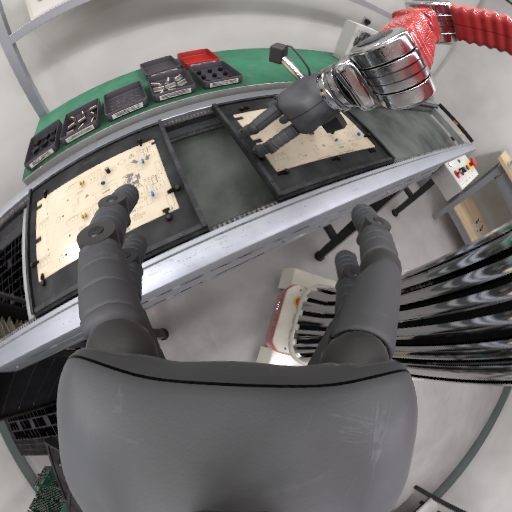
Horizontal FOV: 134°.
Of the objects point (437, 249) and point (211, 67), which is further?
point (437, 249)

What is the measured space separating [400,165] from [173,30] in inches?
33.79

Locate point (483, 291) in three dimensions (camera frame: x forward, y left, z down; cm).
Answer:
(20.2, -34.9, 5.4)

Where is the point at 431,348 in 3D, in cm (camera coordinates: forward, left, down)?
(26.1, -29.4, 15.5)

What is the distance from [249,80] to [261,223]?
40.5 centimetres

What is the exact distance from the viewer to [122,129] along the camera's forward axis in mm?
347

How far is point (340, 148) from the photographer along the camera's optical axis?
1.249 feet

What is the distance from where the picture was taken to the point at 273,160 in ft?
1.129

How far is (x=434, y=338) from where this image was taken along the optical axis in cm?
27.9

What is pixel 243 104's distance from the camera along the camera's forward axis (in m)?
0.393

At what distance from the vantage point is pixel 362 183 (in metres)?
0.361

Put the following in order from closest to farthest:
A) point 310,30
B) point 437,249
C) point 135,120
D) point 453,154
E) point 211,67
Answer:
point 135,120, point 211,67, point 453,154, point 310,30, point 437,249

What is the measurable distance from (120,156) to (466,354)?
25.46 inches

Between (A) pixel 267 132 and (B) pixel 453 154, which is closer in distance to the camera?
(A) pixel 267 132

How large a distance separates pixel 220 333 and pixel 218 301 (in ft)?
0.507

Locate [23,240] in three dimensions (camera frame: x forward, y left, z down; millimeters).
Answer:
(260, 465, -31)

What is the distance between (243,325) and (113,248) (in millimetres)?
998

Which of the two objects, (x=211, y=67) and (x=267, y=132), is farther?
(x=211, y=67)

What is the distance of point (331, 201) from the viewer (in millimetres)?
337

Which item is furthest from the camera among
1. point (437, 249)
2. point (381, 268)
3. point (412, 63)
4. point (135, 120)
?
point (437, 249)

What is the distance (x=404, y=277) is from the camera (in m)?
0.418

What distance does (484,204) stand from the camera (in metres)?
1.232

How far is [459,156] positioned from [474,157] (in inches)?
56.56
